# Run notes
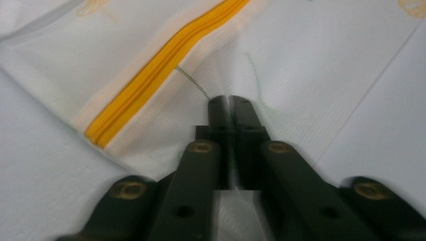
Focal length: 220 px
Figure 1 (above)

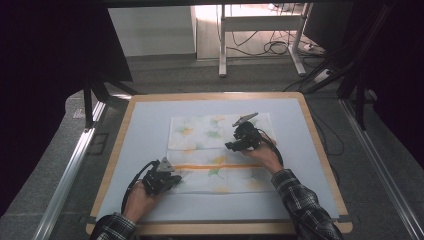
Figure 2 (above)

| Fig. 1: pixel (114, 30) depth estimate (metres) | 0.12 |
